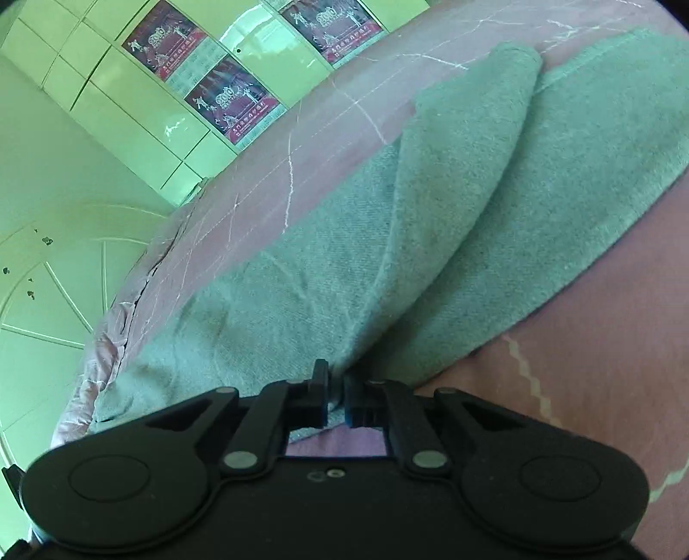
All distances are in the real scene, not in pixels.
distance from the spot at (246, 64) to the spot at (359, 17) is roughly 71 cm
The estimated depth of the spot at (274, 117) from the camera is 169 cm.
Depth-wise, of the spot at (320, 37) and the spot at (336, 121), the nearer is the spot at (336, 121).
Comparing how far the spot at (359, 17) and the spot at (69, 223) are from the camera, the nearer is the spot at (69, 223).
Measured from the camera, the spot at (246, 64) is 144 cm away.
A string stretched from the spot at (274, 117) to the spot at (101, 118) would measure 117 cm.
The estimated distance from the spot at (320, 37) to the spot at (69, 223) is 164 cm.
